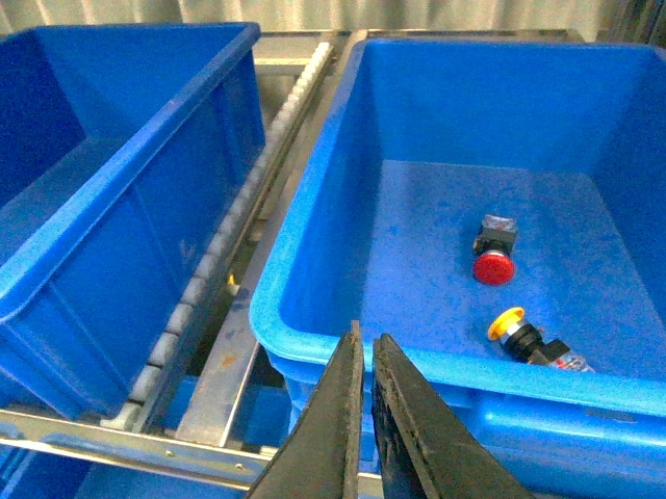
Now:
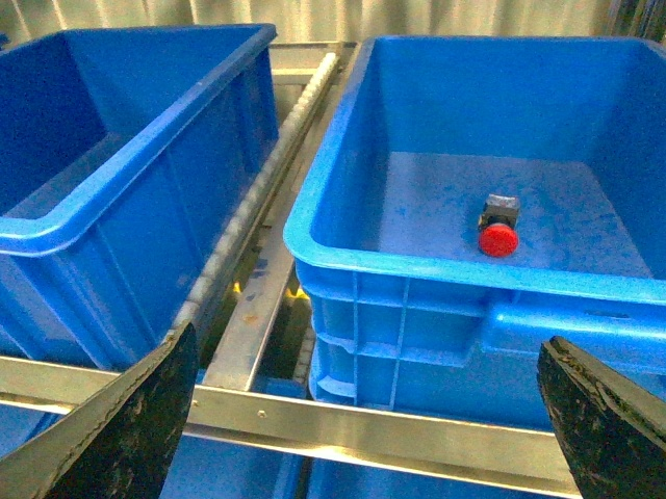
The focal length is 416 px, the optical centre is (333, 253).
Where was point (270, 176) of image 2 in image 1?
[256, 185]
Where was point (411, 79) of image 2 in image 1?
[406, 85]
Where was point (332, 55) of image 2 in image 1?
[325, 45]
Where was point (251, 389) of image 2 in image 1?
[227, 443]
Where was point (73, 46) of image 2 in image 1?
[44, 43]
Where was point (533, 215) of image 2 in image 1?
[531, 236]
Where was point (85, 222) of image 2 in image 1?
[34, 283]
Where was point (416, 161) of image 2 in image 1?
[410, 171]
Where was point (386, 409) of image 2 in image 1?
[370, 467]
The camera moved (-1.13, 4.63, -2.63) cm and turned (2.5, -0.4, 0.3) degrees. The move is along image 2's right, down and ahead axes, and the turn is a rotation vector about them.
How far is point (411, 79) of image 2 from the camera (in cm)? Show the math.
In image 1: (406, 85)
Lens distortion: small
Corrected for the turn = (406, 85) rotated by (-2.5, 0.4, -0.3) degrees = (407, 105)
Shift in y = 105 - 79 = 26 px
Pixels from centre = 105 - 253 = -148 px
Depth = (focal length * move down - pixels from centre * move ahead) / shift = (416 * 4.63 - (-148) * (-2.63)) / 26 = (1926.08 - 389.24) / 26 = 1536.84 / 26 = 59.1 cm
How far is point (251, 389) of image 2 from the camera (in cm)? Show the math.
In image 1: (227, 443)
Lens distortion: small
Corrected for the turn = (227, 443) rotated by (-2.5, 0.4, -0.3) degrees = (229, 466)
Shift in y = 466 - 389 = 77 px
Pixels from centre = 466 - 253 = 213 px
Depth = (focal length * move down - pixels from centre * move ahead) / shift = (416 * 4.63 - 213 * (-2.63)) / 77 = (1926.08 - (-560.19)) / 77 = 2486.27 / 77 = 32.3 cm
